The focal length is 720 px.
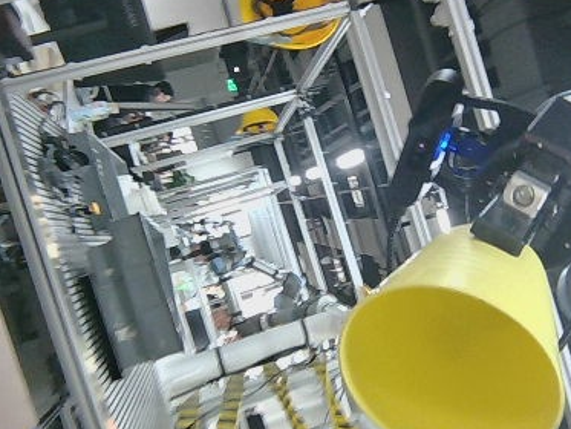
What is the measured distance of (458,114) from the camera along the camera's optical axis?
436mm

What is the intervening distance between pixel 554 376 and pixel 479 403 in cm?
4.8

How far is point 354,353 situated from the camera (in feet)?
1.047

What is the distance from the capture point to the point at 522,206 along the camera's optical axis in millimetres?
347

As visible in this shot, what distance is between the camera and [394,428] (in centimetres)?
32.5

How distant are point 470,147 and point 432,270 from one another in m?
0.128

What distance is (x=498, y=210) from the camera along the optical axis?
13.68 inches

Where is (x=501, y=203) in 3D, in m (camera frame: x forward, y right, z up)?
(0.348, 0.107, 0.006)

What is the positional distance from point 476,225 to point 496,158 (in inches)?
1.79

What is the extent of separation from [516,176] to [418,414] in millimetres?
126

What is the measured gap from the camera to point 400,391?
32.9 centimetres

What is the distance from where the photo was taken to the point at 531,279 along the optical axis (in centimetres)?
33.0

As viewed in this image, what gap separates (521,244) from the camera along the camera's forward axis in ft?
1.129

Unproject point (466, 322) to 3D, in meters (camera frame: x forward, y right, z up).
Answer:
(0.326, 0.084, -0.050)

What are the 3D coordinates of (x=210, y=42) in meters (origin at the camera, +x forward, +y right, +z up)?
(1.805, -0.184, 0.426)

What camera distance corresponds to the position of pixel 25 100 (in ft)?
6.378
